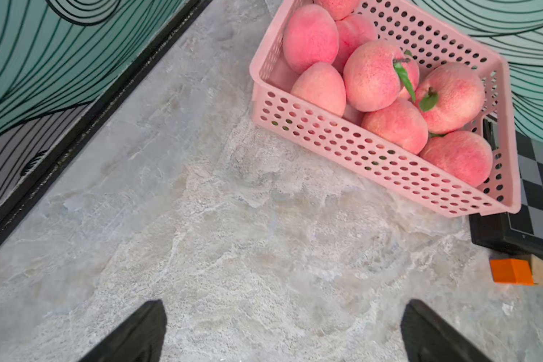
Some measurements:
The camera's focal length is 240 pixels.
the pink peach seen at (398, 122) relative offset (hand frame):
Right 14.6 centimeters, up 0.4 centimeters, forward 23.3 centimeters
